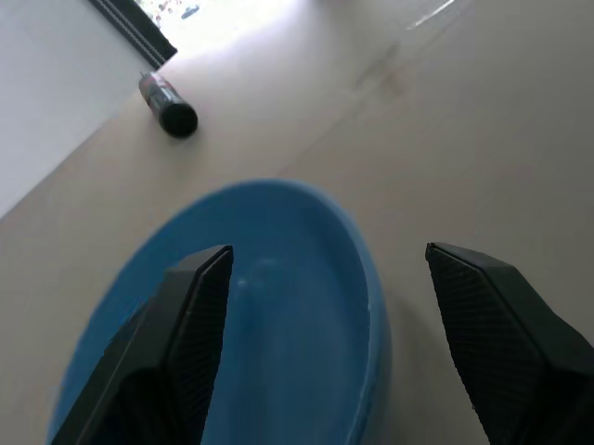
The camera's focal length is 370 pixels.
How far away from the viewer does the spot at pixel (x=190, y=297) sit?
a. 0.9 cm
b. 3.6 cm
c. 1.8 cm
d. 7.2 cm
d.
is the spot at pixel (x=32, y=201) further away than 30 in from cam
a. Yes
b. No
b.
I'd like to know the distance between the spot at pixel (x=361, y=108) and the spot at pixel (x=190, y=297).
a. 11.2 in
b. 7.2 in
b.
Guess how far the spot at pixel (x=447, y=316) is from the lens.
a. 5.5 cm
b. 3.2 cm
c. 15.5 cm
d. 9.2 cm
d.
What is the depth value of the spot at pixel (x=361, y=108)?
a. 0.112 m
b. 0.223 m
b.
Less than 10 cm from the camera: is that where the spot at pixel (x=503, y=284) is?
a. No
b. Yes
b.
